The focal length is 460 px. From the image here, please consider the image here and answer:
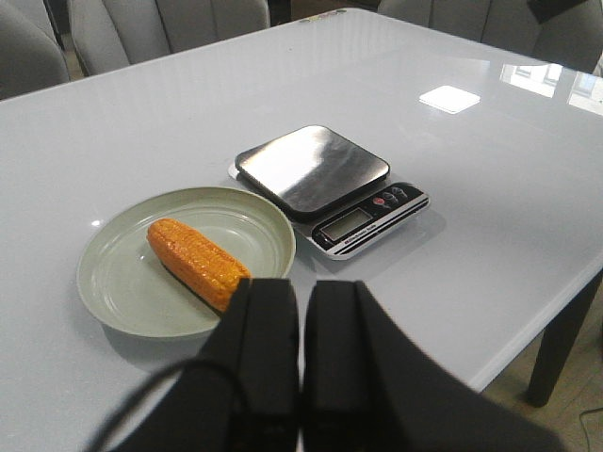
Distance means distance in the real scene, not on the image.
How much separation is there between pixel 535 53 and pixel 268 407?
1138 millimetres

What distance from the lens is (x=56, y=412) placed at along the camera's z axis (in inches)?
13.55

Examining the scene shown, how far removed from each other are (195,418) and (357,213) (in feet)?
1.37

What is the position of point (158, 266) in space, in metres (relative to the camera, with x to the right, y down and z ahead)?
(-0.139, 0.059, 0.449)

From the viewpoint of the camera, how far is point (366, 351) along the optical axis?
0.09 m

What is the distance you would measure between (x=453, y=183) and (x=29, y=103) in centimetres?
69.1

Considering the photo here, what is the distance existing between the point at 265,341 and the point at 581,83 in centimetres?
85.5

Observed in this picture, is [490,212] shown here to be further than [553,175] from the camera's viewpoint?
No

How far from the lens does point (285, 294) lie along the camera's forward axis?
10.4cm

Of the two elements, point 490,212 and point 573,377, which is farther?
point 573,377

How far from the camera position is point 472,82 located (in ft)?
2.58

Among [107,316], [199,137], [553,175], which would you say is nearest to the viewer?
[107,316]

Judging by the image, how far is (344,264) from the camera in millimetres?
455

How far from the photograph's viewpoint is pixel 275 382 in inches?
3.09

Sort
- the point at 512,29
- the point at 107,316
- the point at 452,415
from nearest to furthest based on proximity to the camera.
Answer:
the point at 452,415, the point at 107,316, the point at 512,29

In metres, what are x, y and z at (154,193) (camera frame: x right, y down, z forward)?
(-0.178, -0.014, 0.561)

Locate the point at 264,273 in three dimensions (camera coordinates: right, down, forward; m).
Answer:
(-0.036, 0.064, 0.433)

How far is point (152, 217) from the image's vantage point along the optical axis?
0.50 m

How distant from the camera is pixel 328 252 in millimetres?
432

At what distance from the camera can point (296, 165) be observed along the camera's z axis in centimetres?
52.6

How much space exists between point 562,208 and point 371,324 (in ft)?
1.66

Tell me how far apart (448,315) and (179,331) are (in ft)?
0.75

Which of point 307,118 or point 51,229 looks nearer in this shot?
point 51,229
